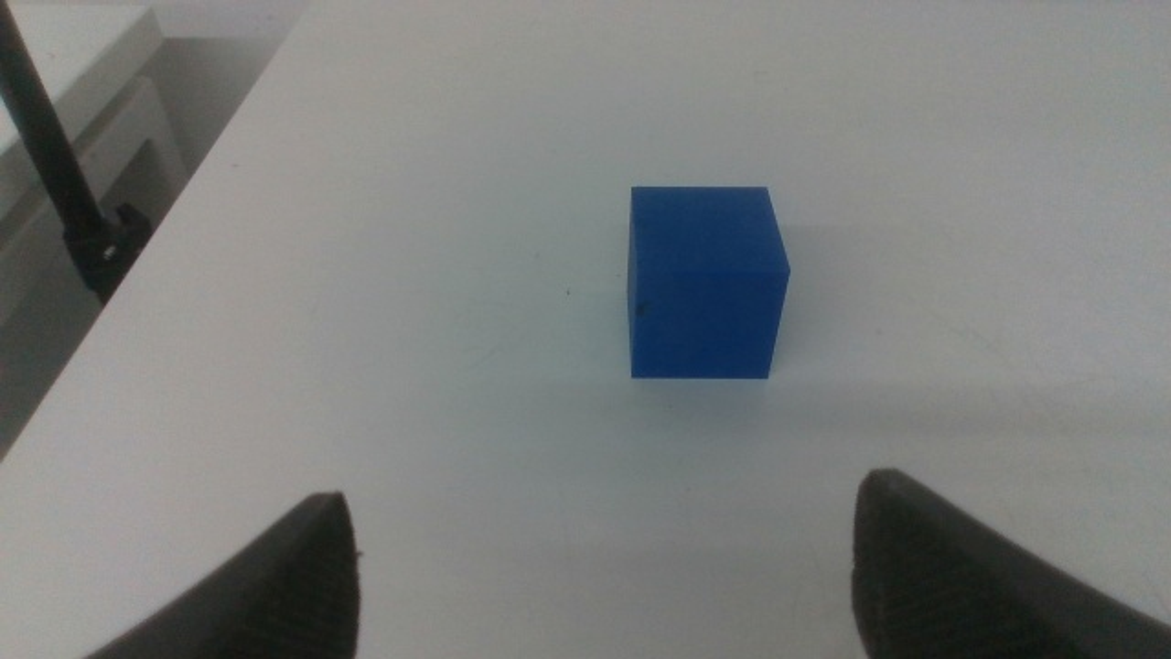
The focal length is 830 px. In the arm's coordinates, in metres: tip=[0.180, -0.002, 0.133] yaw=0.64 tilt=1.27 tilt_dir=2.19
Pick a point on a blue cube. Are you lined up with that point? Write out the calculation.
Blue cube: at (707, 280)
Spot straight below the gripper: below the image
Offset right in the image ≈ 0.036 m
Offset up in the image ≈ 0.134 m
Image right, in the arm's axes = (cos(yaw), sin(yaw)) = (cos(0.64), sin(0.64)) = (0.802, 0.597)
Image up, in the arm's axes = (-sin(yaw), cos(yaw)) = (-0.597, 0.802)
Move = offset right × image right + offset up × image up = 0.036 × (0.802, 0.597) + 0.134 × (-0.597, 0.802) = (-0.051, 0.129) m
Target = tip + move = (0.180, -0.002) + (-0.051, 0.129) = (0.129, 0.127) m
Distance to move = √((-0.051)² + 0.129²) = 0.139 m
Lined up (within 0.02 m)? 0.139 ≥ 0.02, so no
